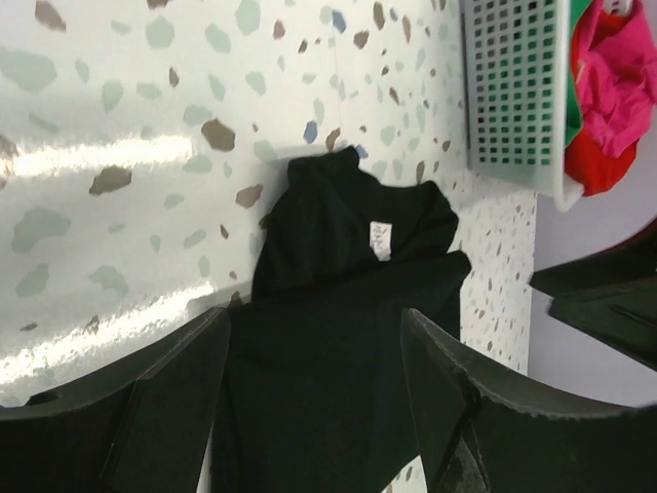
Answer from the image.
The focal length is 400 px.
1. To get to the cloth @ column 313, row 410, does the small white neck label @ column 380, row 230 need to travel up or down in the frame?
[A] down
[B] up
A
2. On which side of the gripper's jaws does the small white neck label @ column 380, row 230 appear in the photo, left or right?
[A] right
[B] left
A
